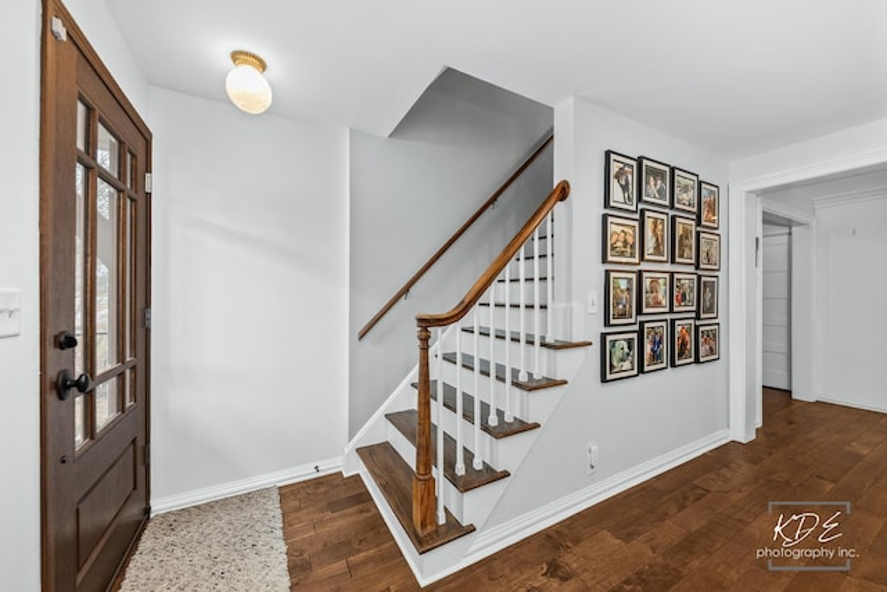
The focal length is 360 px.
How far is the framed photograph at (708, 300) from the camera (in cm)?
267.6
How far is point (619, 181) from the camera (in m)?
2.111
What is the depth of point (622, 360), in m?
2.115
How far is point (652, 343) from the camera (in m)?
2.307
